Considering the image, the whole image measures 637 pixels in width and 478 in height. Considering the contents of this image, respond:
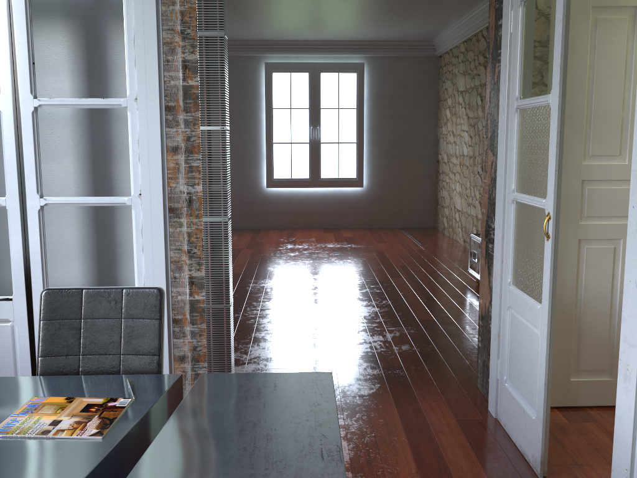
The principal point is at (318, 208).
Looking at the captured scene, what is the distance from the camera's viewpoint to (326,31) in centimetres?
792

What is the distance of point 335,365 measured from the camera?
353cm

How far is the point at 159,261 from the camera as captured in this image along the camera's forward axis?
97.4 inches

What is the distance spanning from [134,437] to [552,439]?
6.72 feet

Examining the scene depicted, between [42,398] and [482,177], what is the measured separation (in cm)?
597

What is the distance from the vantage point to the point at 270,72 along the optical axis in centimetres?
869

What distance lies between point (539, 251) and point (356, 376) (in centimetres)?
150

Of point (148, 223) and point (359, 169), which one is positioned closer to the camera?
point (148, 223)

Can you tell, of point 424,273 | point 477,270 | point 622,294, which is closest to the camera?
point 622,294

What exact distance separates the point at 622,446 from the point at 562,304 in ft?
4.06

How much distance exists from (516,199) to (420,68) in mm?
6684

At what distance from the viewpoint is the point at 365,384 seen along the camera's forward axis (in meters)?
3.26

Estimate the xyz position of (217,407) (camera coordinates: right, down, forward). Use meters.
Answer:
(-0.29, 0.58, 1.60)

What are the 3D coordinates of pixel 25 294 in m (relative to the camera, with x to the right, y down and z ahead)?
(-1.32, 0.39, 2.48)

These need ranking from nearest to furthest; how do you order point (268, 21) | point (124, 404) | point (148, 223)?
point (124, 404) < point (148, 223) < point (268, 21)

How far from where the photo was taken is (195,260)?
2.48 metres

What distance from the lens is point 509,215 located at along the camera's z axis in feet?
8.74

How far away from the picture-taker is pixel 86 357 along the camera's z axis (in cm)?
191

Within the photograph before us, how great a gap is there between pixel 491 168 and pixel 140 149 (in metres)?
1.79

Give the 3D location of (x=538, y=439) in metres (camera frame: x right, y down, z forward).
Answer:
(0.94, 0.99, 2.35)

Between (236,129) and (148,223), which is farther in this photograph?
(236,129)

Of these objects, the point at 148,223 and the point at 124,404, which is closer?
the point at 124,404

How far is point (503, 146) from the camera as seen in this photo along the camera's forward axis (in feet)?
8.87
